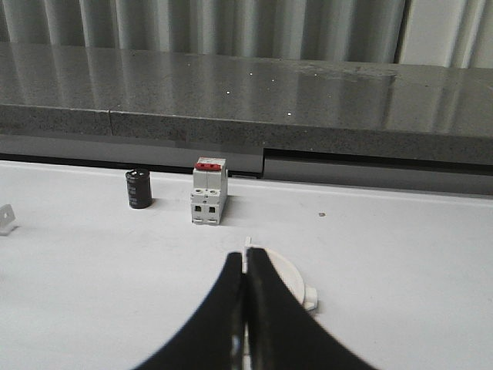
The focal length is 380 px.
What's the remaining forward stroke to the cylinder (millimeters)? Digits only.
362
Give the horizontal offset in the image from the fingertips to the cylinder. Answer in millimeters.
left by 141
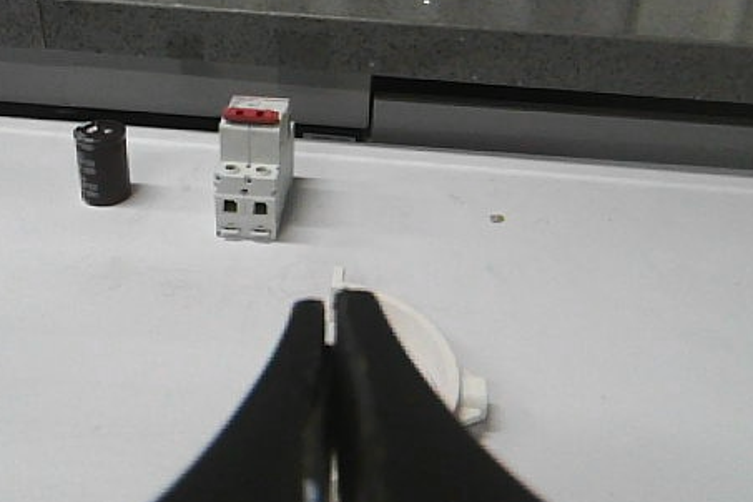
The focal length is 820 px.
What's the remaining forward stroke to the cylinder (millimeters)? Digits only.
361
Give the horizontal offset in the image from the fingertips to the cylinder. Answer in millimeters.
left by 144
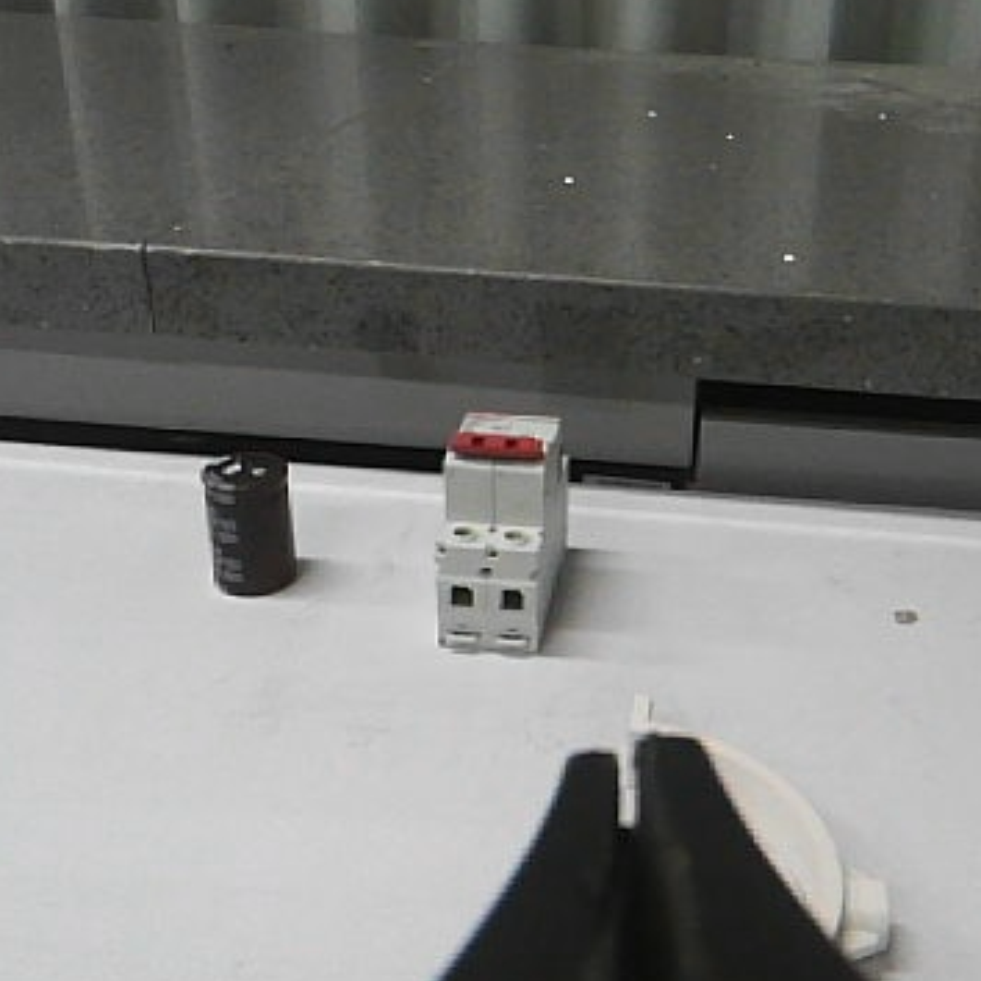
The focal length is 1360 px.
What's the remaining forward stroke to the cylinder (millimeters)? Digits only.
362
Give the horizontal offset in the image from the fingertips to the cylinder. Answer in millimeters.
left by 144
